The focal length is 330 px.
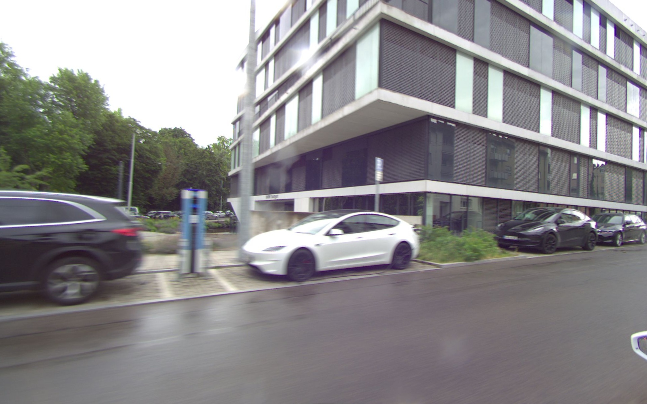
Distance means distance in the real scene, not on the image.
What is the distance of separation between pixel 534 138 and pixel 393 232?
17.3 m

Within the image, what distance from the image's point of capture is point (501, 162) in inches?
753

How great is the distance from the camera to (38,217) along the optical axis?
492 cm

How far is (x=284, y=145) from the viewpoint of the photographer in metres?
25.4

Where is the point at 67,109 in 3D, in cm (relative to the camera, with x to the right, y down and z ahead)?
(-3102, -1093, 3975)

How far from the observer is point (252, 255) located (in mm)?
6992

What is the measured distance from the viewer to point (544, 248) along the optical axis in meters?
11.8

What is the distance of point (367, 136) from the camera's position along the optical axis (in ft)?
65.2

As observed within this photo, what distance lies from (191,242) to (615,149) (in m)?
34.1

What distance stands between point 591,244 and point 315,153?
57.5ft

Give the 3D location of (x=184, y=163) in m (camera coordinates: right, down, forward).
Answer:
(-26.23, -7.31, 61.48)

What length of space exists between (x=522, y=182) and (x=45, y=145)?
46.3 metres

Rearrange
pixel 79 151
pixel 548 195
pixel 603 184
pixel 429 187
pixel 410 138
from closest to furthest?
pixel 429 187 < pixel 410 138 < pixel 548 195 < pixel 603 184 < pixel 79 151

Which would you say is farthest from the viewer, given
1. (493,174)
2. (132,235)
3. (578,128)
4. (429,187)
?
(578,128)

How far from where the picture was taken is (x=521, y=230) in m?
11.9

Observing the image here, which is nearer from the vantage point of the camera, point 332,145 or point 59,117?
point 332,145

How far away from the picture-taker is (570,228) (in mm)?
12545

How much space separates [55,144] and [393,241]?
145 ft

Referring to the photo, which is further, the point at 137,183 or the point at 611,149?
the point at 137,183

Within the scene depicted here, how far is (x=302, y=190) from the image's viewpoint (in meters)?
26.5

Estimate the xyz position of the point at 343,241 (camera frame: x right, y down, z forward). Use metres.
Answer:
(0.40, 0.81, 7.44)

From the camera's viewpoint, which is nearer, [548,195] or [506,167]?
[506,167]

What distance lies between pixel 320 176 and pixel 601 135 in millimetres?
22310
